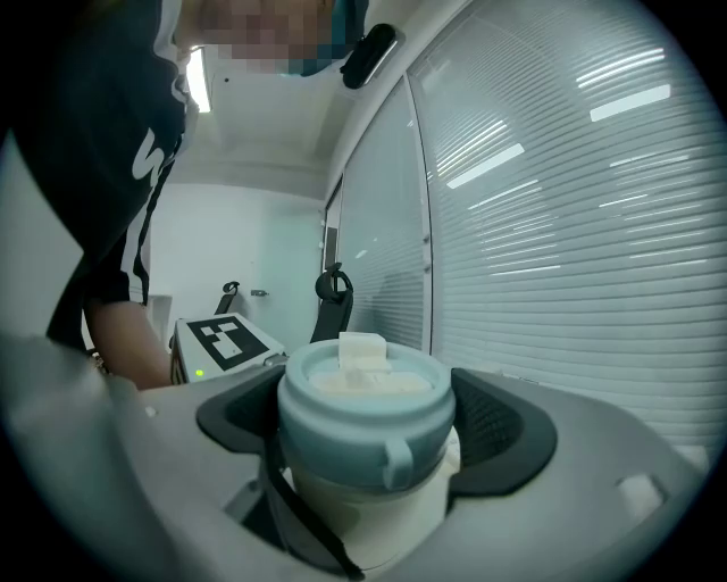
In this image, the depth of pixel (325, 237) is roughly 8 ft.
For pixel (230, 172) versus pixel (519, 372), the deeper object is pixel (230, 172).
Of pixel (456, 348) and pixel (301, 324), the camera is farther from pixel (301, 324).
